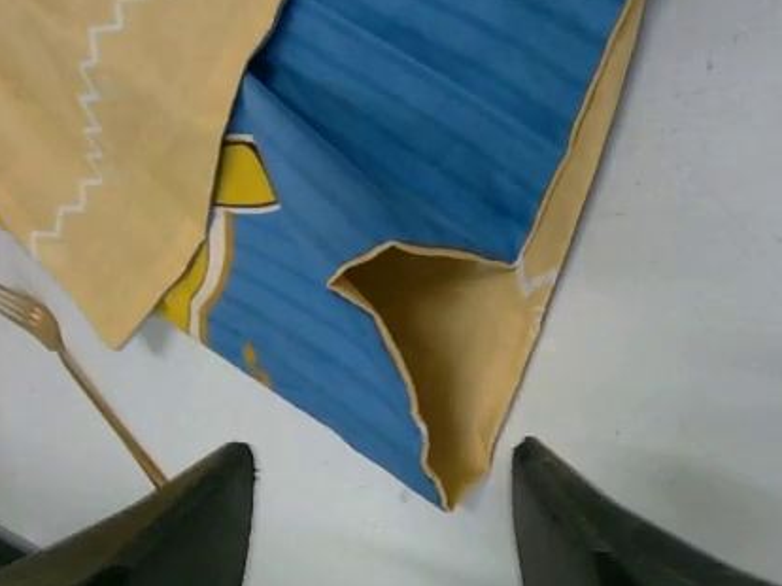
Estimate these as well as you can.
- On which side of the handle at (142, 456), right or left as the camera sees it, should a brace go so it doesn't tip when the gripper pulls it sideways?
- right
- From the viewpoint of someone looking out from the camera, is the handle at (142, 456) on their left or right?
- left
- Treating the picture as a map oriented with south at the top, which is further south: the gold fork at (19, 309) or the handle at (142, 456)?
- the gold fork
